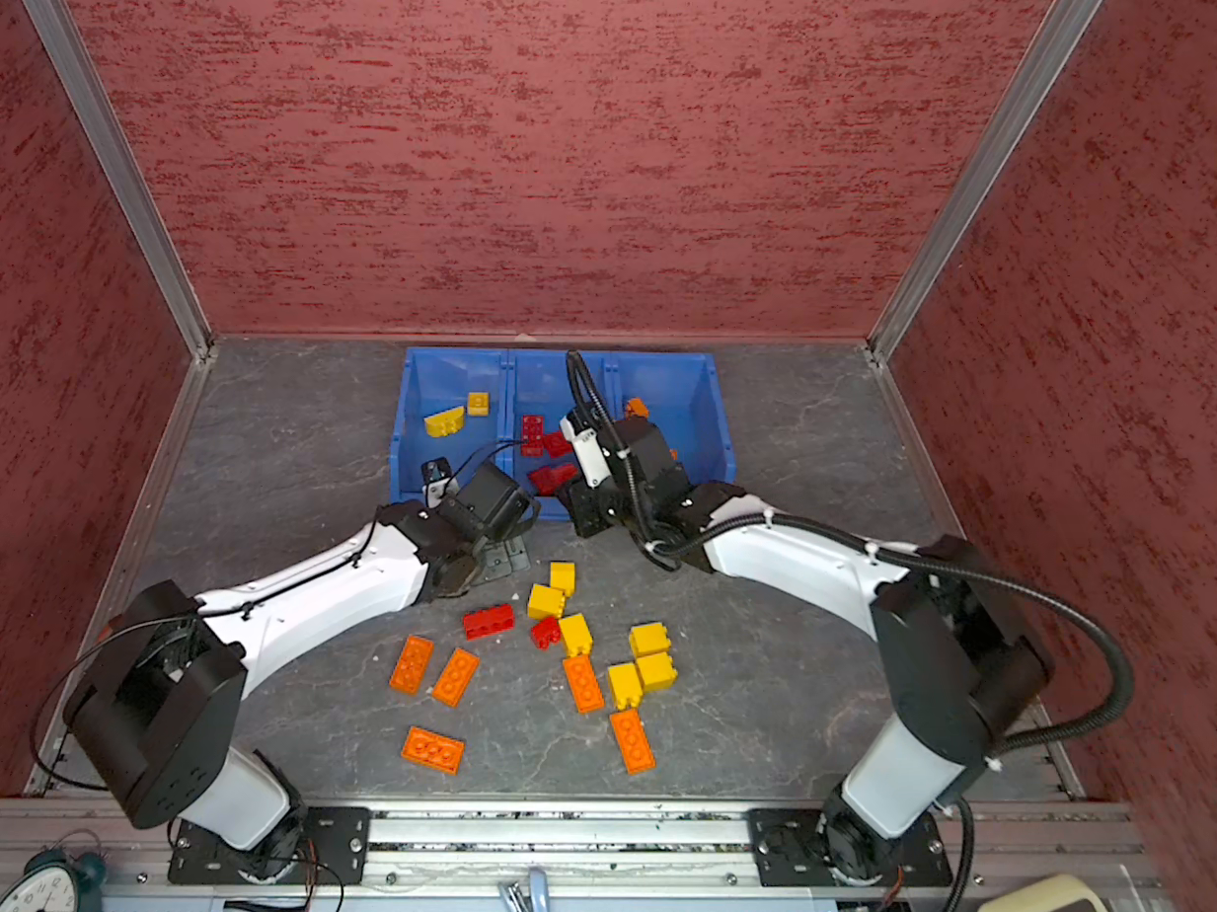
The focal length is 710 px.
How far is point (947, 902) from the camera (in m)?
0.714
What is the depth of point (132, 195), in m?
1.026
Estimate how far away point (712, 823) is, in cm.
78.8
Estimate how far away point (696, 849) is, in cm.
77.2
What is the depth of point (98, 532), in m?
0.993
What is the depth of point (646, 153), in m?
0.984
